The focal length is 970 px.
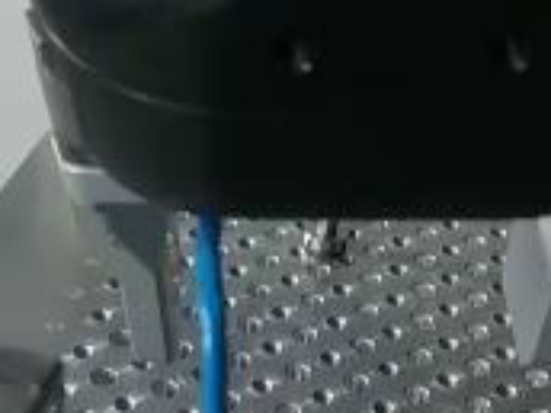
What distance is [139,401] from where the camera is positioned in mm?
300

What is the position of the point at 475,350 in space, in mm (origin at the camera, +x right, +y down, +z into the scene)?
(71, 51, 340)

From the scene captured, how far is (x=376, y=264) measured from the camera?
380mm

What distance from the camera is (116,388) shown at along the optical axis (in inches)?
11.97

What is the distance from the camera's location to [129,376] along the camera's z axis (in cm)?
30.9

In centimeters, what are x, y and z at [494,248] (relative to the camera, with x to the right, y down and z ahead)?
(8.9, 1.7, 39.6)

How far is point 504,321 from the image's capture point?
35.9 cm

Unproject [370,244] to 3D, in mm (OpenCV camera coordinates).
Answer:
(38, 15, 390)

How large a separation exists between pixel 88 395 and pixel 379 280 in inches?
4.94

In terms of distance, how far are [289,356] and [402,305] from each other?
0.179 feet

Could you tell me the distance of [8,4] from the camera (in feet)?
4.686

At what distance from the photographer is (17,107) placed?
1518mm

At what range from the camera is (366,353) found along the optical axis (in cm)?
33.3

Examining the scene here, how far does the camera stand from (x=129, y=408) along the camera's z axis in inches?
11.88
